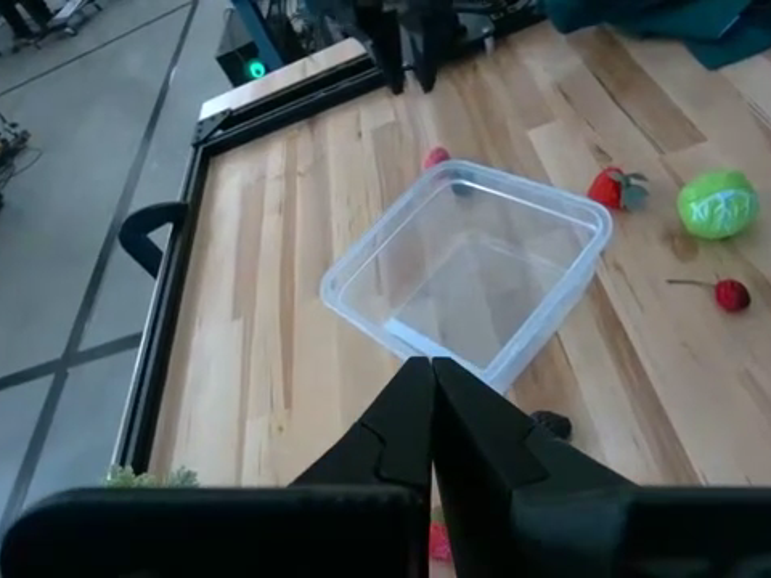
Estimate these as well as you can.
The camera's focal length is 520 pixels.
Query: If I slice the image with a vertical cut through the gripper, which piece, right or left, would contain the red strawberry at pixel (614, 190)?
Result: right
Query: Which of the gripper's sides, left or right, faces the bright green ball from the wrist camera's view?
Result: right
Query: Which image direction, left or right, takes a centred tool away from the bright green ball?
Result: left
